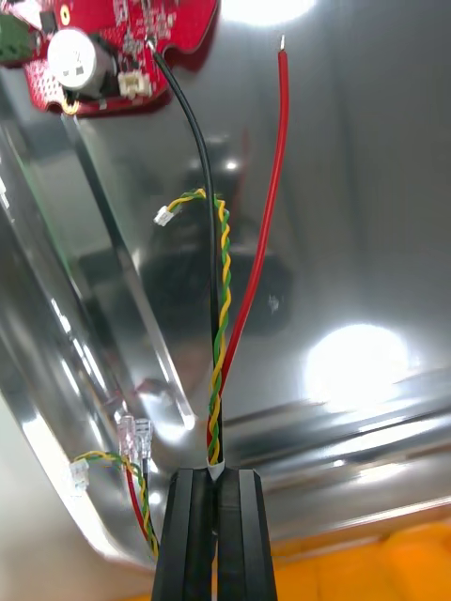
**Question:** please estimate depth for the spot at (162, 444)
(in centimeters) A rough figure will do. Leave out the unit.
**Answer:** 18

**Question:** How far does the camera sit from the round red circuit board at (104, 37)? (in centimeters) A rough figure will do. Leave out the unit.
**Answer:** 12

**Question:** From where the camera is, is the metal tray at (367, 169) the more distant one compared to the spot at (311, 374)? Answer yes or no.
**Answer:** No

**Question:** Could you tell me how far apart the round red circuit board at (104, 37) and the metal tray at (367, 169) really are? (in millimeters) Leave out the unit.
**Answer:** 102

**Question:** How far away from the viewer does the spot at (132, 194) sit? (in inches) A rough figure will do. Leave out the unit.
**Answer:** 6

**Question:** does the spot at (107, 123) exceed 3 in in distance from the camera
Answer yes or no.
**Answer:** Yes

